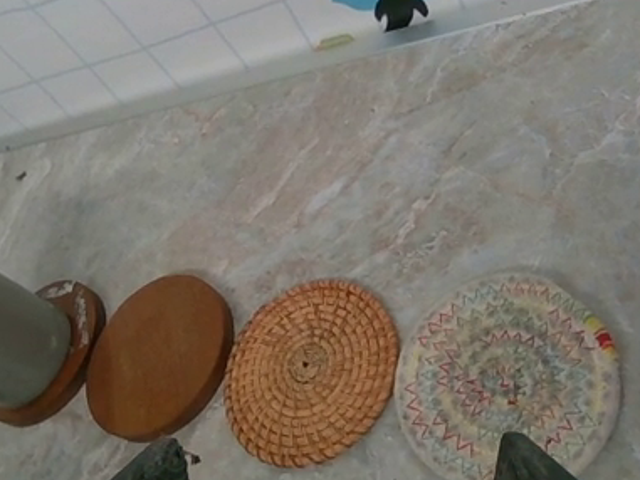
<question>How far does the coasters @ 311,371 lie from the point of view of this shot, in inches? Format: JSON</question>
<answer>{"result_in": 14.2}</answer>
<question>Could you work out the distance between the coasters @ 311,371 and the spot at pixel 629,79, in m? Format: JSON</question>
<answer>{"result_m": 0.241}</answer>
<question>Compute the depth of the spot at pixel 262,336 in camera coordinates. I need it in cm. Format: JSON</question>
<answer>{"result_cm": 38.8}</answer>
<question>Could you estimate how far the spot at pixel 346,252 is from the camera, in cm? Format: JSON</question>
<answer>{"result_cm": 39.8}</answer>
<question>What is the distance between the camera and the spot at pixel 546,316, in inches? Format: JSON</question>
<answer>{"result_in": 12.2}</answer>
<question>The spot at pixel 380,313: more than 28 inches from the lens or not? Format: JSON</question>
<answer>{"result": false}</answer>
